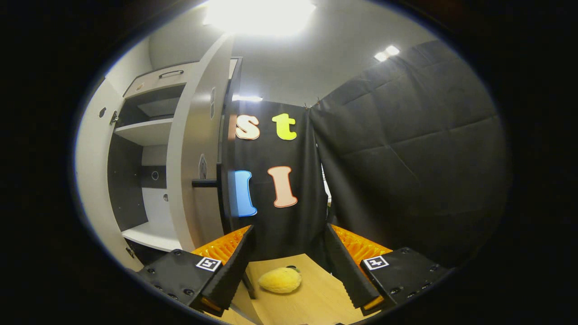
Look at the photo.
Q1. Estimate the camera's range to point 200,105. Say it as you would aloud.
A1. fourteen centimetres

Q2. Report the depth value at point 339,74. Say it as you would aloud.
A2. one hundred forty-seven centimetres

Q3. What is the distance between the camera and point 306,143? Say it as you would aloud.
A3. one hundred nine centimetres

Q4. I want to know how far point 239,193 is from the camera. Say it as you would aloud.
A4. seventy-four centimetres

